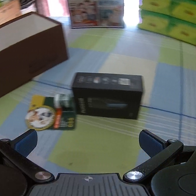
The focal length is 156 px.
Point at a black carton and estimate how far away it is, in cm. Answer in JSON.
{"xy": [107, 98], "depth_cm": 27.2}
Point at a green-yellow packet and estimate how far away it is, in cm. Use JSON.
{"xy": [51, 115], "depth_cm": 32.6}
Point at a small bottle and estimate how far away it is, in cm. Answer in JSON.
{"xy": [62, 100], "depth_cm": 31.7}
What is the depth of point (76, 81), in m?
0.279
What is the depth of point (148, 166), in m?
0.063
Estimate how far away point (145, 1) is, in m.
0.475
